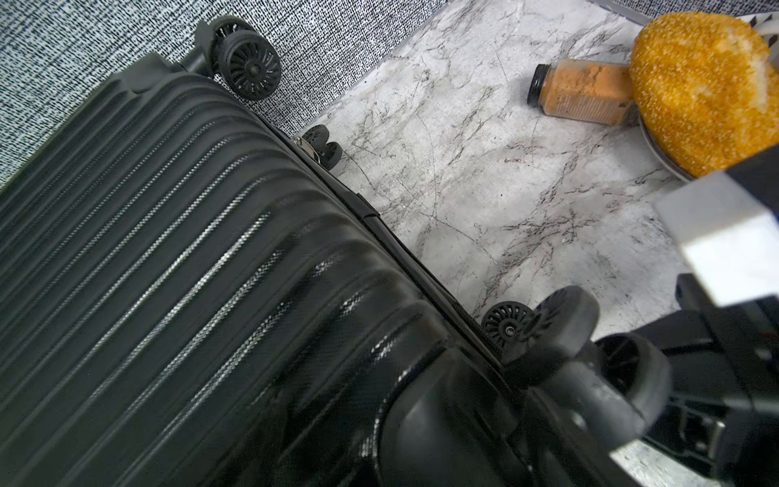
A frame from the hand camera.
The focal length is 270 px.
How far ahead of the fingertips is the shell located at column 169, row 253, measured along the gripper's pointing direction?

Roughly 51 mm

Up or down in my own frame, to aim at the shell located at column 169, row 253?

Up

